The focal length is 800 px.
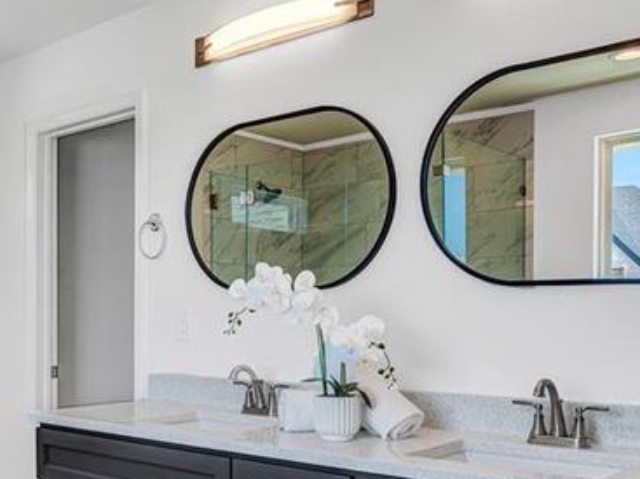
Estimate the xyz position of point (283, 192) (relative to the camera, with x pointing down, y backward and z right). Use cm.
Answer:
(-16, -293, -14)

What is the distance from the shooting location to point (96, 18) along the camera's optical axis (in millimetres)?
3538

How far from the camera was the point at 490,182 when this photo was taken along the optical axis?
7.88 feet

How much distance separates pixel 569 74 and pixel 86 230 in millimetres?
2711

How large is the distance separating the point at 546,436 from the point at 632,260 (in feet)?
1.67

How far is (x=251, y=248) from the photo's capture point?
302 centimetres

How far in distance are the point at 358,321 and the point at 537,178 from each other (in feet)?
2.14

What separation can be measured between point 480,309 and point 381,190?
1.73 ft

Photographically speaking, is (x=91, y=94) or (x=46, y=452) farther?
(x=91, y=94)

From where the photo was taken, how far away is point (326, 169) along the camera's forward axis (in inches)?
110

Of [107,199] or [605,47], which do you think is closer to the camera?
[605,47]

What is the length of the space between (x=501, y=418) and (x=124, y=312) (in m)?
2.54

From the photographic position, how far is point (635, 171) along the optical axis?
2182 millimetres

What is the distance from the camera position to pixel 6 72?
408 centimetres

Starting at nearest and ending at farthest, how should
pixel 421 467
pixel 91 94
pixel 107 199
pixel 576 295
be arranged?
pixel 421 467 → pixel 576 295 → pixel 91 94 → pixel 107 199

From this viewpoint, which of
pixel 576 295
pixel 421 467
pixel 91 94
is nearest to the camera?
pixel 421 467

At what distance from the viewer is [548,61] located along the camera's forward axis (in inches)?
91.4

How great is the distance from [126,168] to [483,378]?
263cm

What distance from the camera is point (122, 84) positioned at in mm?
3499

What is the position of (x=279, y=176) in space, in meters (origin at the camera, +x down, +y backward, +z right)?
(-0.22, -2.94, -0.15)

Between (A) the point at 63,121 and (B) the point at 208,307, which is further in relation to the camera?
(A) the point at 63,121

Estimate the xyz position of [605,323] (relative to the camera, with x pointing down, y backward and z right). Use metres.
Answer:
(0.23, -2.16, 0.75)

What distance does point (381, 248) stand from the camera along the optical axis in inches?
104
